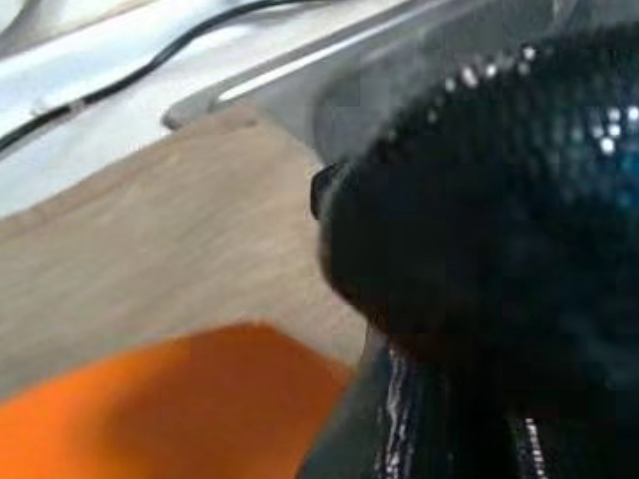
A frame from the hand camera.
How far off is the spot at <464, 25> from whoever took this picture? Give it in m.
0.484 m.

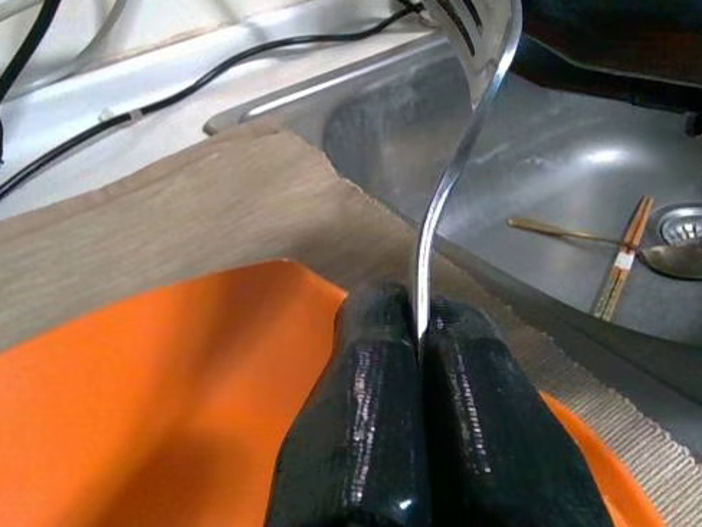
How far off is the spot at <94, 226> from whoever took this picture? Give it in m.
0.320 m.

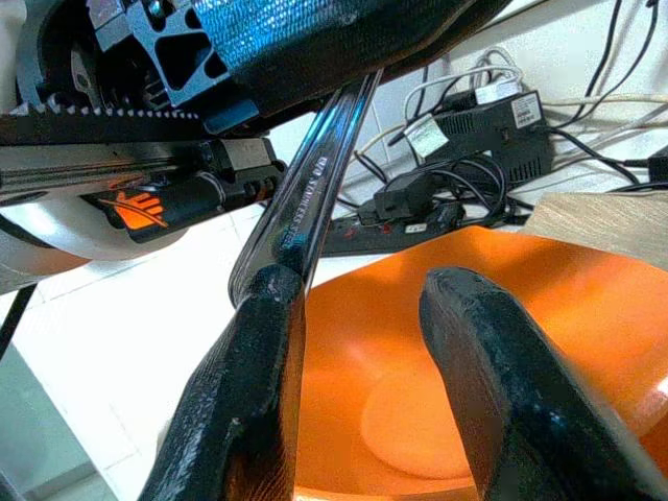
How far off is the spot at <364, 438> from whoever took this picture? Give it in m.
0.214 m.

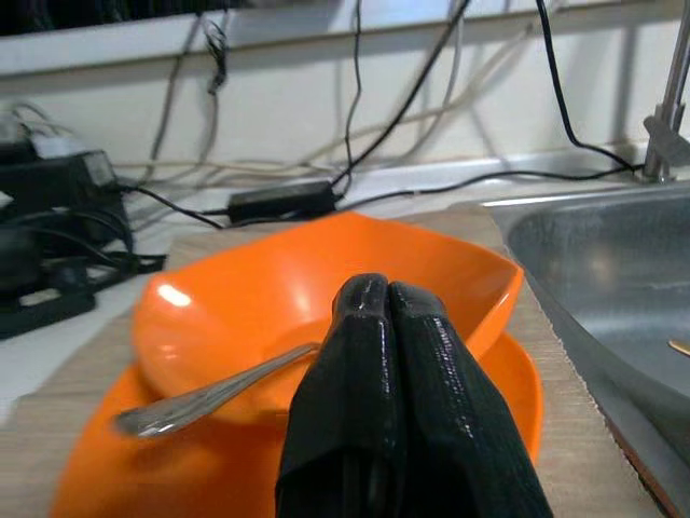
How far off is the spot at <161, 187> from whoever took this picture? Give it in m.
0.587 m.

